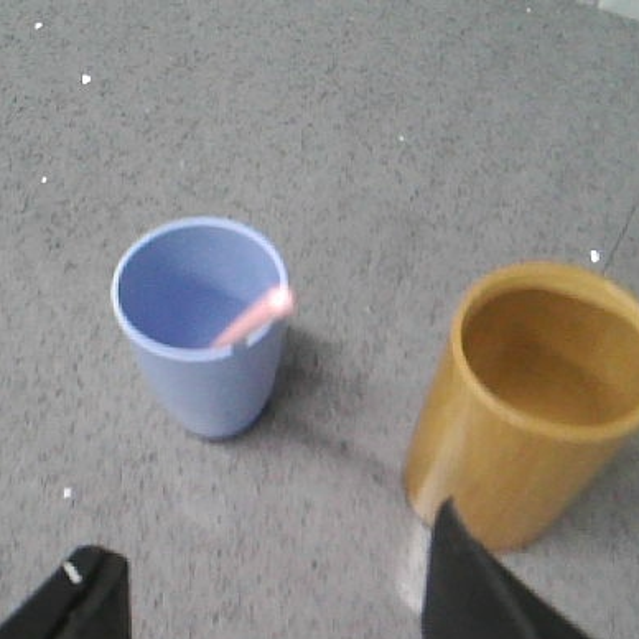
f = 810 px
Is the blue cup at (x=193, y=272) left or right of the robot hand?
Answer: left
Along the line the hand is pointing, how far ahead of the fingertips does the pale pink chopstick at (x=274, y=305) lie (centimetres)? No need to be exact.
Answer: ~17 cm
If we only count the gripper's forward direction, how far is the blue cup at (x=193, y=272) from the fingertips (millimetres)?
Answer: ~288 mm
